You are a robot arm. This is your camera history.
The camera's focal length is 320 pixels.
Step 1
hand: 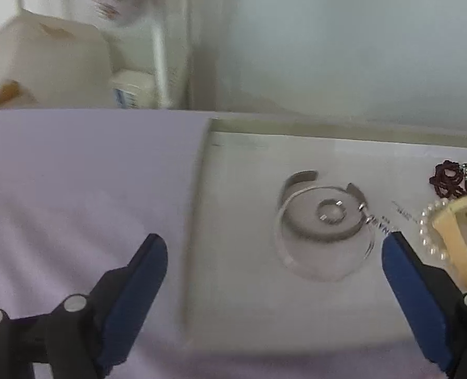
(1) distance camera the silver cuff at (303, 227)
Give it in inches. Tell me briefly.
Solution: About 8.7 in from the camera.
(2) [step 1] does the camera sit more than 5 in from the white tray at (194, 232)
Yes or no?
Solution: yes
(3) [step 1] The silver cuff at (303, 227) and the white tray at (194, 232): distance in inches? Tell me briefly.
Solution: 3.0 in or so.
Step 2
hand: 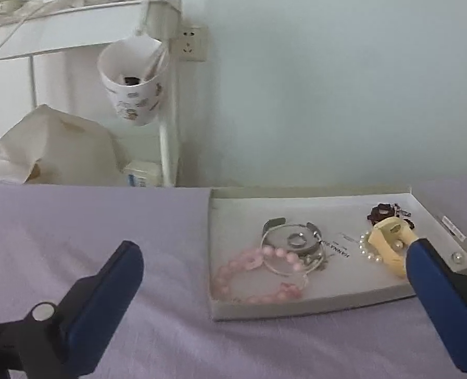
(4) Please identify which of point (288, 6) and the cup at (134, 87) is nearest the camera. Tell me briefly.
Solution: The cup at (134, 87) is nearer.
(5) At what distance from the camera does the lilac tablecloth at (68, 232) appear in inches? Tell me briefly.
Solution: Around 13.9 in.
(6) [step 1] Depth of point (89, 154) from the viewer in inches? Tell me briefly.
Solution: Looks like 10.8 in.
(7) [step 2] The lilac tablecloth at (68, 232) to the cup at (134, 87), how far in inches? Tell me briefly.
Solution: ~7.8 in
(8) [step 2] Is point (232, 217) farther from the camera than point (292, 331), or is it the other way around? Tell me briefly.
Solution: Looks like point (232, 217).
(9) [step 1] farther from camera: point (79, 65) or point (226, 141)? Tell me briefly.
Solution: That's point (79, 65).
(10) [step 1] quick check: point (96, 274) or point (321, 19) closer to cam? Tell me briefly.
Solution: Looks like point (96, 274).
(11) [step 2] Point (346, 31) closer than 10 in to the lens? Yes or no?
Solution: no
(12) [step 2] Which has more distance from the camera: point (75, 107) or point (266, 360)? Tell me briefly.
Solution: Point (75, 107) is the farther one.
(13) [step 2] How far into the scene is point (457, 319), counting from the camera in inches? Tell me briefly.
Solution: The camera is 2.6 in from point (457, 319).
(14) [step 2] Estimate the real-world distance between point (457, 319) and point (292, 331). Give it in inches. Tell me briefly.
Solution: Roughly 8.0 in in a straight line.
